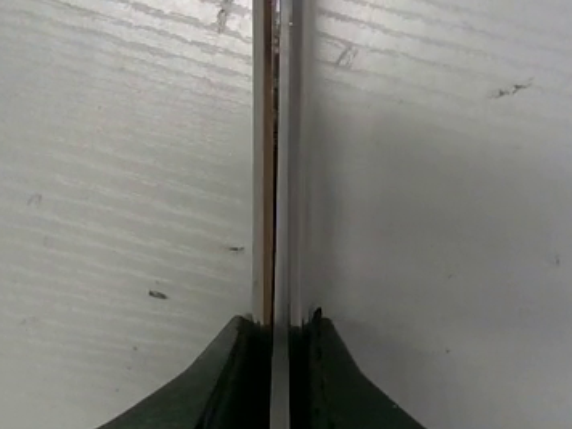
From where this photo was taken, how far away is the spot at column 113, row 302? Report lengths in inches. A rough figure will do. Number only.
6
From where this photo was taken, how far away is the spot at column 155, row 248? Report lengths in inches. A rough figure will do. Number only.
6
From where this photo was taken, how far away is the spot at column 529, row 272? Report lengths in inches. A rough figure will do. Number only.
6
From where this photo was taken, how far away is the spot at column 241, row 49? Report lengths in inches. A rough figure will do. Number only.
5
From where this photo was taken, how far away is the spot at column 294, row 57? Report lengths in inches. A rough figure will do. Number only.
5
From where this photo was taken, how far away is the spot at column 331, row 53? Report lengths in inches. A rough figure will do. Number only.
5
